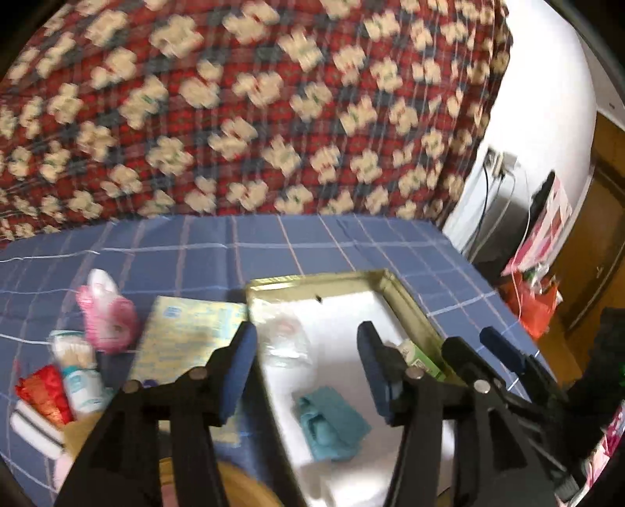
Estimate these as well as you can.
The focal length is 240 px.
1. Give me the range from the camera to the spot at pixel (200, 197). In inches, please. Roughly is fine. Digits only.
16
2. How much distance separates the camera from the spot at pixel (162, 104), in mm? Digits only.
246
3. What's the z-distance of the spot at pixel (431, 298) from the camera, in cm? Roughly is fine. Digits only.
37
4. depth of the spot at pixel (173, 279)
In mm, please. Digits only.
290
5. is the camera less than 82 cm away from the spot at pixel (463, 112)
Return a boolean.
True
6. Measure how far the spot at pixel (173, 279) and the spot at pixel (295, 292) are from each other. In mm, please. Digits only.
168
